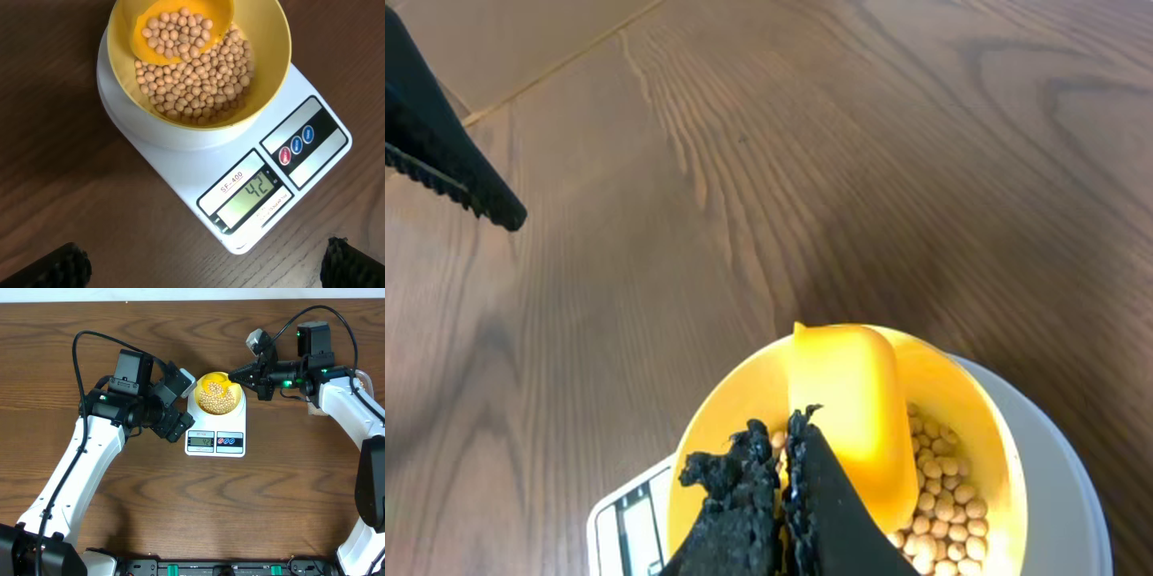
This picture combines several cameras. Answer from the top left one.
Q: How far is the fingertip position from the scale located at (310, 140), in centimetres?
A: 18.9
